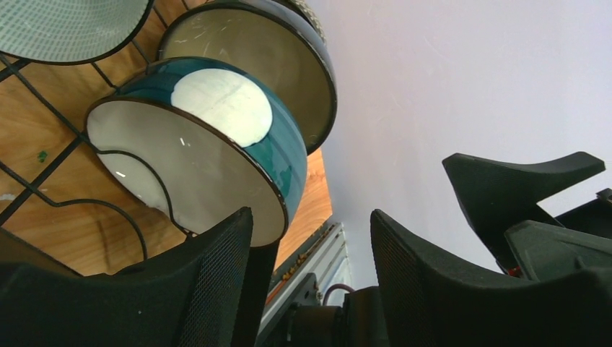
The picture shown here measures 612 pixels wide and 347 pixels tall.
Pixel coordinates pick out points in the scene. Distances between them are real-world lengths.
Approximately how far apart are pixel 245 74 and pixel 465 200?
182mm

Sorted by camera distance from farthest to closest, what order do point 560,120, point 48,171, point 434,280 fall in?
1. point 560,120
2. point 48,171
3. point 434,280

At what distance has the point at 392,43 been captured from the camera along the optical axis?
576 mm

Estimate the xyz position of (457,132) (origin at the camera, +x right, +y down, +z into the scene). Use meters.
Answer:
(0.267, -0.081, 0.568)

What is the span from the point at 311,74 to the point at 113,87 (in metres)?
0.128

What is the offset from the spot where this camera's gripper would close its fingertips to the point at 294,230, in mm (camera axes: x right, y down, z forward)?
(-22, 57, 284)

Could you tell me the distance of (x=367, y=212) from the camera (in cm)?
64.5

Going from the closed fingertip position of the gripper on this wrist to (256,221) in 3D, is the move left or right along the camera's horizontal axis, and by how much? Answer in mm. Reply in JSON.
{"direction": "left", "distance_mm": 30}

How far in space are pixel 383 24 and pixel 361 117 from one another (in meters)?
0.173

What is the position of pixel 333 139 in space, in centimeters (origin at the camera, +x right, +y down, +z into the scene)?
(4.6, -7.7, 63.8)

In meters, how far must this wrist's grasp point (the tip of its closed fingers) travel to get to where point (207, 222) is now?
0.090

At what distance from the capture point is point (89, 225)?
0.571 ft

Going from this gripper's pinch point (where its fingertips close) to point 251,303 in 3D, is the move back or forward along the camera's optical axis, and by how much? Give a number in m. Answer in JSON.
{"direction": "forward", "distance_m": 0.041}

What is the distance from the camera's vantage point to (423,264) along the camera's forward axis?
0.266 feet

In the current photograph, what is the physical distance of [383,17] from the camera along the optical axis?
1.881 feet

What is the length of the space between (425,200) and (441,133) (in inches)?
5.18

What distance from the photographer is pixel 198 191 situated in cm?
20.1

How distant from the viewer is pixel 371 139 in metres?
0.616

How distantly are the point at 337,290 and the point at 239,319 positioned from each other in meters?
0.330

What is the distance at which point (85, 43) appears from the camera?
0.425 ft

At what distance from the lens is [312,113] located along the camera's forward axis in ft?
0.712

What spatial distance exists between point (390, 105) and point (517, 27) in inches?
9.37

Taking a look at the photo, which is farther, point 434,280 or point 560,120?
point 560,120

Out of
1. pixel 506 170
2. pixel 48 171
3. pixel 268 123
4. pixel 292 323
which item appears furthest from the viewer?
pixel 292 323

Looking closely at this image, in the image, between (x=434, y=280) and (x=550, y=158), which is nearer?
(x=434, y=280)

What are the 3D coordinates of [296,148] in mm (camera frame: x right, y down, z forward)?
(-7, -14, 153)

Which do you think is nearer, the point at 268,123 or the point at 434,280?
the point at 434,280
